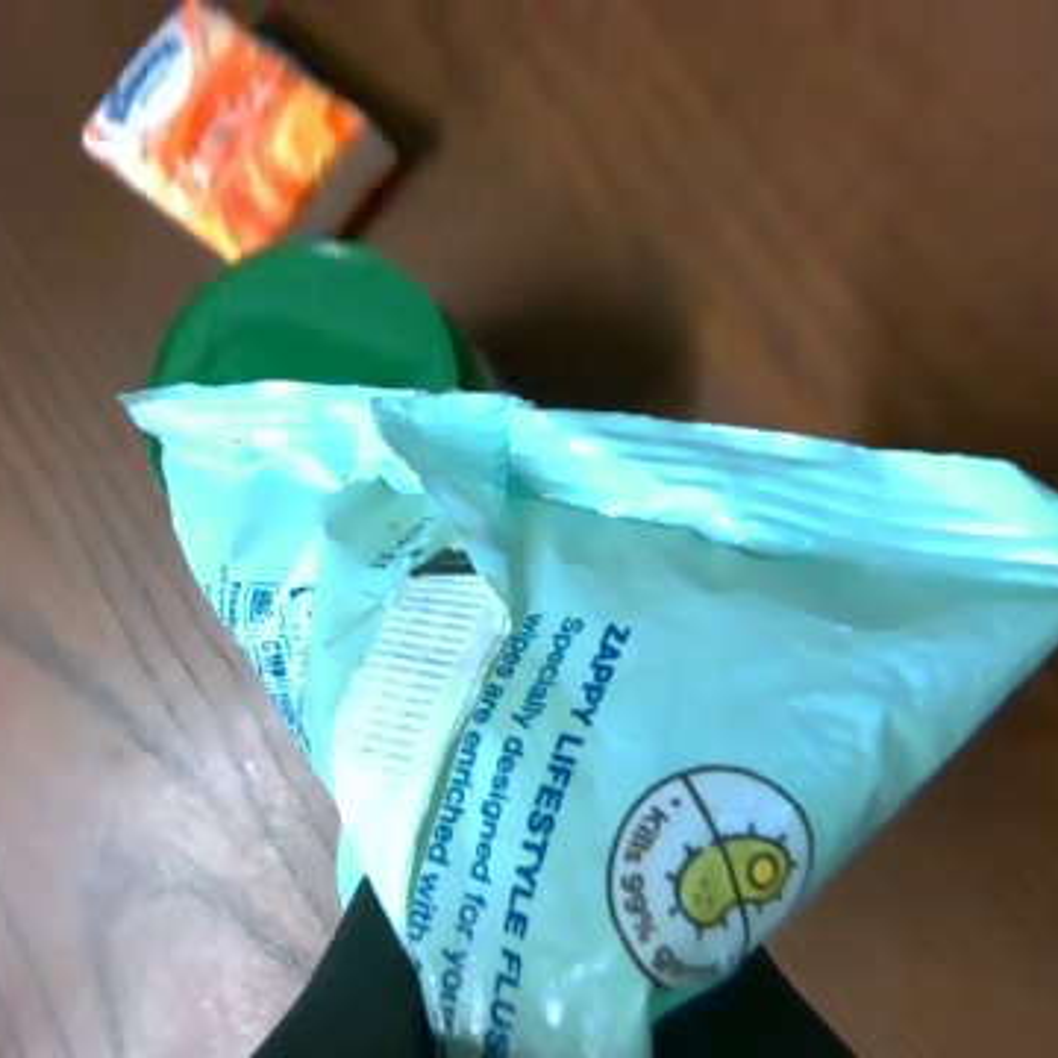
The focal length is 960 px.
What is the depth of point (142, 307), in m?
0.288
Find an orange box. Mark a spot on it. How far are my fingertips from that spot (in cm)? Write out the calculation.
Where the fingertips would meet: at (512, 875), depth ≈ 9.5 cm
Orange box: at (224, 133), depth ≈ 25.5 cm
Forward = object depth − fingertip depth = 25.5 − 9.5 = 16.0 cm
Right of the fingertips ≈ -7.8 cm
Down from the fingertips ≈ -14.0 cm
Total distance = √(forward² + right² + down²) = √(16.0² + (-7.8)² + (-14.0)²) = 22.6 cm
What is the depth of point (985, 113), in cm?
25.0
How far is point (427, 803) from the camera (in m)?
0.064
